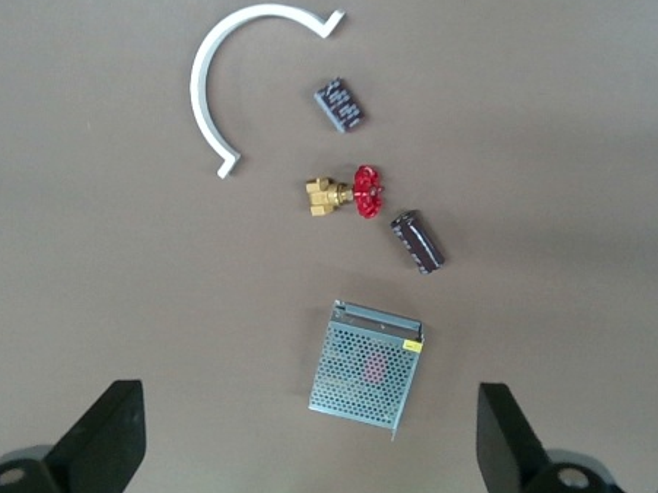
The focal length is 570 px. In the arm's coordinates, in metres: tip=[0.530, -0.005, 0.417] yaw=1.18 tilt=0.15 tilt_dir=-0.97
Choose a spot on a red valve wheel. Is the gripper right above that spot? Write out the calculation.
Red valve wheel: at (368, 202)
Where the gripper would land: (368, 178)
Error right in the picture: about 0.000 m
Error up in the picture: about -0.023 m
Picture right, in the arm's axes = (cos(yaw), sin(yaw)) = (cos(1.18), sin(1.18)) = (0.381, 0.925)
Picture up, in the arm's axes = (-sin(yaw), cos(yaw)) = (-0.925, 0.381)
Move = error right * picture right + error up * picture up = 0.000 * (0.381, 0.925) + (-0.023) * (-0.925, 0.381) = (0.021, -0.009) m
Goal = tip + move = (0.530, -0.005) + (0.021, -0.009) = (0.551, -0.014) m
Length of the move = sqrt(0.021^2 + (-0.009)^2) = 0.023 m
Lined up (within 0.02 m)? 0.023 >= 0.02, so no
